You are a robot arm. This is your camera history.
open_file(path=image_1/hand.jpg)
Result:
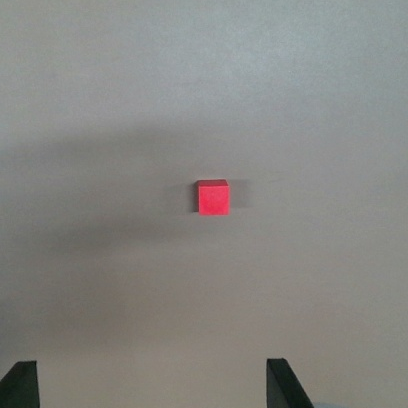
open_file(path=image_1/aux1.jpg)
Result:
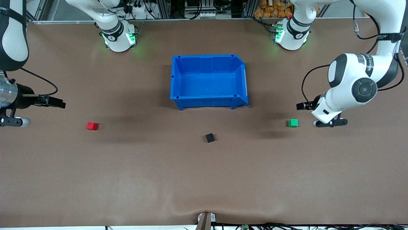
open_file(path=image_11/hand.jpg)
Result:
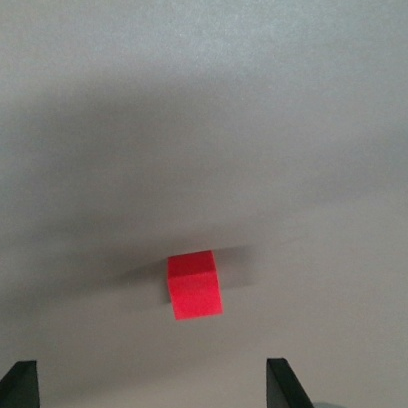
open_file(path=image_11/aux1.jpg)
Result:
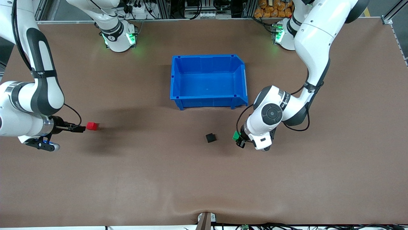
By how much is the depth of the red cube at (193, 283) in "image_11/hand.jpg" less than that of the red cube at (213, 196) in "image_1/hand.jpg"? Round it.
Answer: 18 cm
